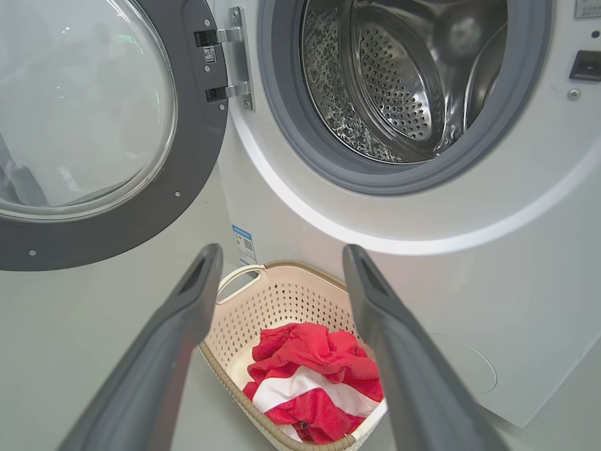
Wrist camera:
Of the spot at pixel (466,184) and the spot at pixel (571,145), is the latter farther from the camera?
no

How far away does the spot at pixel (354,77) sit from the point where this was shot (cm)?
Approximately 43.4 cm.

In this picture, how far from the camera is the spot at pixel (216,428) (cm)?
Around 44.3 cm.

